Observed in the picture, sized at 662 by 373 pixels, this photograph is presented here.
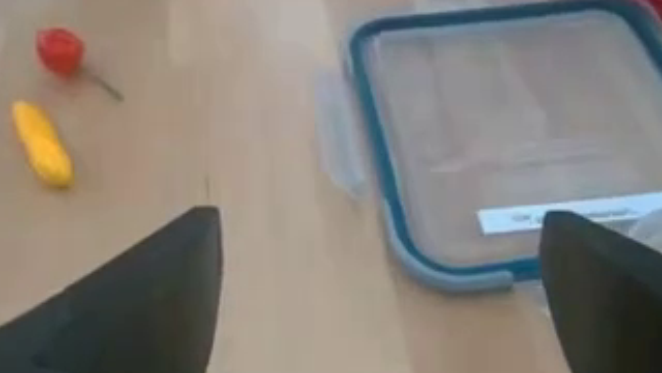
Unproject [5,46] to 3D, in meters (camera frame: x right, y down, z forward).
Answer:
(-0.188, -0.081, 0.377)

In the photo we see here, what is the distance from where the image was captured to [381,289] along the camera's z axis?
0.283 meters

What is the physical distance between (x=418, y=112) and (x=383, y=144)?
0.030 meters

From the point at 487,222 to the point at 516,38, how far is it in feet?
0.422

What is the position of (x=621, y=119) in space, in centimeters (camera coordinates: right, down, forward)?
(14.4, -3.4, 33.6)

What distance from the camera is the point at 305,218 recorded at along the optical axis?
30.5 cm

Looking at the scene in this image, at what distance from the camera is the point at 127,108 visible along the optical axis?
1.137 feet

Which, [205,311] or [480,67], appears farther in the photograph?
[480,67]

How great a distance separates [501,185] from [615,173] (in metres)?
0.054

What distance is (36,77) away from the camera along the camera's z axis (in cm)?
36.1

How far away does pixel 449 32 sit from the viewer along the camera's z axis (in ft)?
1.229

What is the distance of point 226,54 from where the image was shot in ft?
1.221

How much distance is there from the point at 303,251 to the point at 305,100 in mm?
92

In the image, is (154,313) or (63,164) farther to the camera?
(63,164)

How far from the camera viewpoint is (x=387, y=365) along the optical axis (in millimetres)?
263

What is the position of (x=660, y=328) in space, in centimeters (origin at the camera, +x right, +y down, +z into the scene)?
(3.7, 1.6, 7.7)

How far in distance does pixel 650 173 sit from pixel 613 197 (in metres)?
0.026

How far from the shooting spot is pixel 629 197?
1.000 ft

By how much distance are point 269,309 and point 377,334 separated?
0.045m

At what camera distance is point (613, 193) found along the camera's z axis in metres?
0.307

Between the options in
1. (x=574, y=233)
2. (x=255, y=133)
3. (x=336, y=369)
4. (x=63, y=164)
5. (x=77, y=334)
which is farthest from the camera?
(x=255, y=133)

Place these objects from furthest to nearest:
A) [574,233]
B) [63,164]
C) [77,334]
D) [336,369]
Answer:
1. [63,164]
2. [336,369]
3. [574,233]
4. [77,334]
